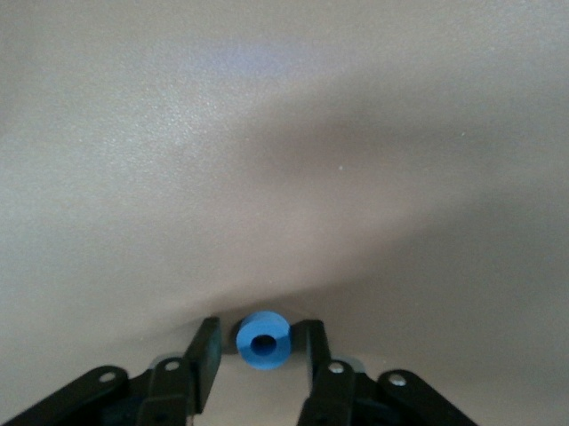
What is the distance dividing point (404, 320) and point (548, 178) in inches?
3.19

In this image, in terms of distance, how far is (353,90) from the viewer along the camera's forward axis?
5.14 inches

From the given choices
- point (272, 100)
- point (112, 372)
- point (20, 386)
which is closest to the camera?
point (112, 372)

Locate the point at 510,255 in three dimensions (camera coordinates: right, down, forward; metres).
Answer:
(0.093, 0.017, 0.141)

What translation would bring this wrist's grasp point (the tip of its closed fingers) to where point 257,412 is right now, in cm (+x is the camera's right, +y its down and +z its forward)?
(-0.3, 3.7, 0.3)

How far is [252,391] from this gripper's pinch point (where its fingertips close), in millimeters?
26

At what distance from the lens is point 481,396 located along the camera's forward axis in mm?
157

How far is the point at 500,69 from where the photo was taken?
0.126 m

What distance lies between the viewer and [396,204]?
0.139 metres

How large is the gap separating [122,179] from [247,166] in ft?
0.177

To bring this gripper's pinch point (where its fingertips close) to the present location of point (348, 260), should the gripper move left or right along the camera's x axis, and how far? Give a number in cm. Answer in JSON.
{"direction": "right", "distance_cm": 3.7}

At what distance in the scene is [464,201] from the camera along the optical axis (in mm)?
137

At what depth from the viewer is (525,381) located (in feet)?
0.505

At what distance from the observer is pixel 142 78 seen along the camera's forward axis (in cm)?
13.4

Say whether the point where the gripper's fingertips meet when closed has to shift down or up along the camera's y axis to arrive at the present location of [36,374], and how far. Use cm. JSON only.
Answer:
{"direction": "down", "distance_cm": 2.0}

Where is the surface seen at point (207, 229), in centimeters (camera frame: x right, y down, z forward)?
(-3.4, 0.6, 14.7)

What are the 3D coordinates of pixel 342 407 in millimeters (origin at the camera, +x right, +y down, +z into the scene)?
(15, 51, 90)

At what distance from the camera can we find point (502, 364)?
153mm

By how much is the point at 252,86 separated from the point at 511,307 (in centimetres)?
14.2

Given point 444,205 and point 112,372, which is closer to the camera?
point 112,372

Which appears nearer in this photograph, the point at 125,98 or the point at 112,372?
the point at 112,372

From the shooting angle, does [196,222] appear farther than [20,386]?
No

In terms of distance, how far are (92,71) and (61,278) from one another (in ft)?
0.303

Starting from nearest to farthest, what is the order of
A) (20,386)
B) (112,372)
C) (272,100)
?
(112,372) < (272,100) < (20,386)

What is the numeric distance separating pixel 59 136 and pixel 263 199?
0.089m

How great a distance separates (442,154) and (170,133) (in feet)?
0.356

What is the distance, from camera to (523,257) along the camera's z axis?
14.1 centimetres
